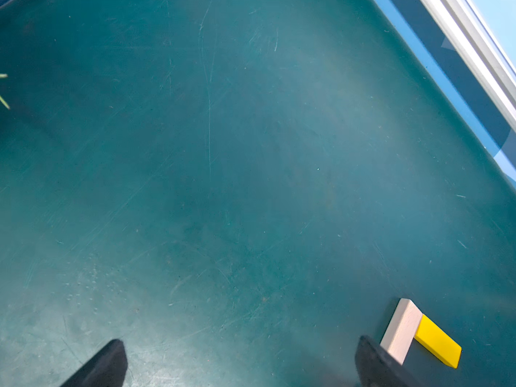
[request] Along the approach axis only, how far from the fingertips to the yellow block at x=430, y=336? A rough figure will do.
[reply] 14 cm
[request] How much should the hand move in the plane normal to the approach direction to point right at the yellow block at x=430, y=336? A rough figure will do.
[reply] 24 cm right and 21 cm down
